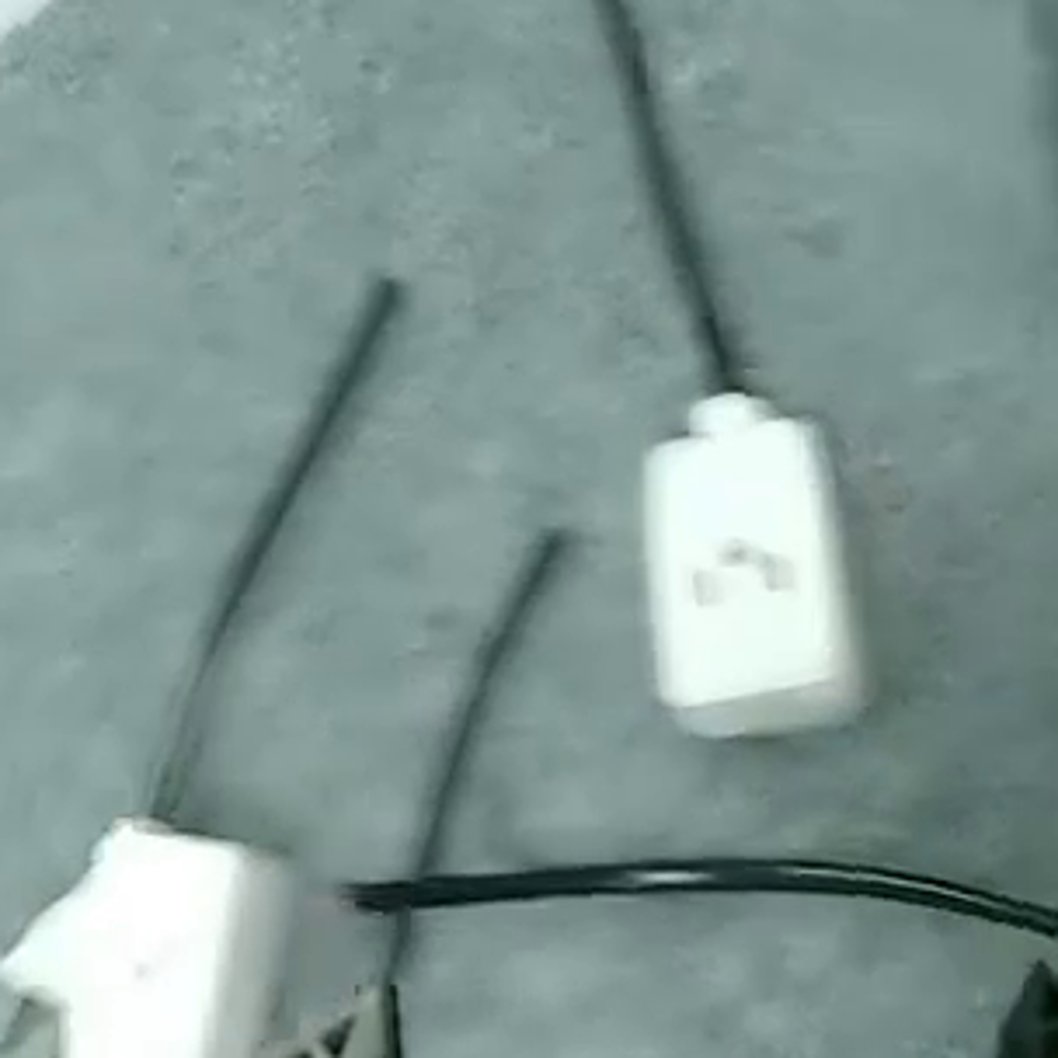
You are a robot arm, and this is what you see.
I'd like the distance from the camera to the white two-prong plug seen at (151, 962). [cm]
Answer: Approximately 27.9 cm.
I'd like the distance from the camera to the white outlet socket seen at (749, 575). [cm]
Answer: Approximately 25.6 cm.
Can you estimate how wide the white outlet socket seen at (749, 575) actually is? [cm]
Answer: About 3.3 cm, judging by the image.
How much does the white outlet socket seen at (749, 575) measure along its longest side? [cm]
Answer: Somewhere around 6.1 cm.
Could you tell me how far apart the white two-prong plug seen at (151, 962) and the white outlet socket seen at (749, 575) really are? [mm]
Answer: The distance is about 125 mm.
